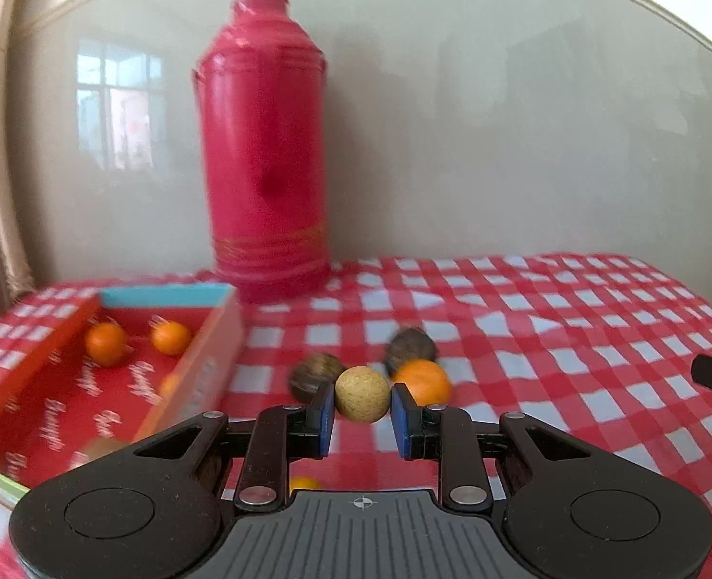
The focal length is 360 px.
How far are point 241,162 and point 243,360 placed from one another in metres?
0.191

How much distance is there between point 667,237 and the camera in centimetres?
52.1

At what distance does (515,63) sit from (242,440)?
566 mm

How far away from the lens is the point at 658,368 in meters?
0.245

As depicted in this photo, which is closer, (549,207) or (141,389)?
(141,389)

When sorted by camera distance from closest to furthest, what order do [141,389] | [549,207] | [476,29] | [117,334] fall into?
[141,389], [117,334], [476,29], [549,207]

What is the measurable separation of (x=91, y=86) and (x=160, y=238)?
0.303 meters

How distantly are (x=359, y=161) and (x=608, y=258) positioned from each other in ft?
1.461

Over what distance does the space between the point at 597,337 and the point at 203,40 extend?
2.052 ft

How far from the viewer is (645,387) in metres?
0.227

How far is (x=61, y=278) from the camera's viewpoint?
522 mm

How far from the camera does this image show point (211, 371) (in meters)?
0.237

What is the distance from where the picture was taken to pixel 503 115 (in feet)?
1.479

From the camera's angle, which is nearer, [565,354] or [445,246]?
[565,354]

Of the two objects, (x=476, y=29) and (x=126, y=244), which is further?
(x=126, y=244)

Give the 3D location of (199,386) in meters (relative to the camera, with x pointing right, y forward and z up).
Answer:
(-0.103, 0.213, -0.062)

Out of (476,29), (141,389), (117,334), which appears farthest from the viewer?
(476,29)

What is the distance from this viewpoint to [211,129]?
12.85 inches

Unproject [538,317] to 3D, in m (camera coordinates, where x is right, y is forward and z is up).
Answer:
(0.193, 0.345, -0.028)

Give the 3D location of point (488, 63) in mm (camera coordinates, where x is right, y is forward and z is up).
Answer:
(188, 419, 330)

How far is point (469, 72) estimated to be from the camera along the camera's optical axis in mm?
426

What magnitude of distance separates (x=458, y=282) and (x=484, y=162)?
0.194 meters

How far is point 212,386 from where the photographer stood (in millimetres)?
236
